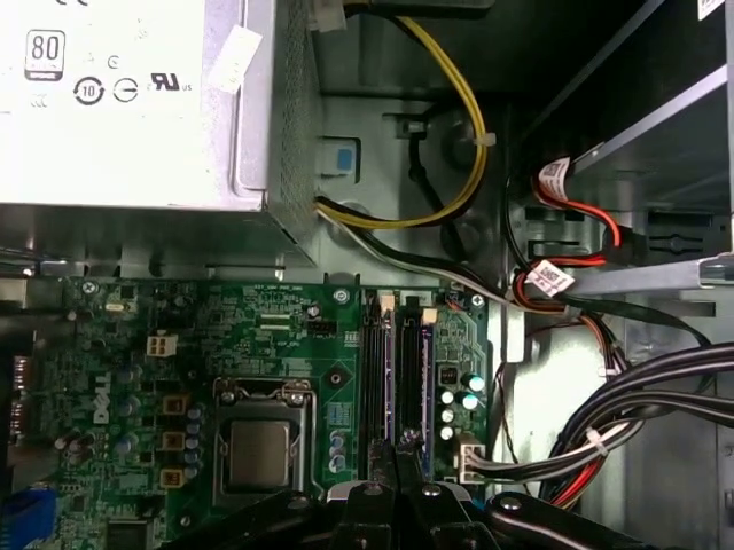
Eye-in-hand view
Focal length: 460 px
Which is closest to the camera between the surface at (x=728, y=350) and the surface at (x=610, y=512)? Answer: the surface at (x=728, y=350)
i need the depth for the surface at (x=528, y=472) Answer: about 7.6 inches
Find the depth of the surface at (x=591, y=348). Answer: about 10.2 inches
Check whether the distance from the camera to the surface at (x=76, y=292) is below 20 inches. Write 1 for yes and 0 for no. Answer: 1
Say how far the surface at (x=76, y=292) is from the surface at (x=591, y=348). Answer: about 11.2 inches
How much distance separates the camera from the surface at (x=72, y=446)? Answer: about 9.1 inches
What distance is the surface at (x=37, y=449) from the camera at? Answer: about 8.9 inches
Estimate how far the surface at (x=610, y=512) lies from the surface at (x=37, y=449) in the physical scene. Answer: about 12.2 inches
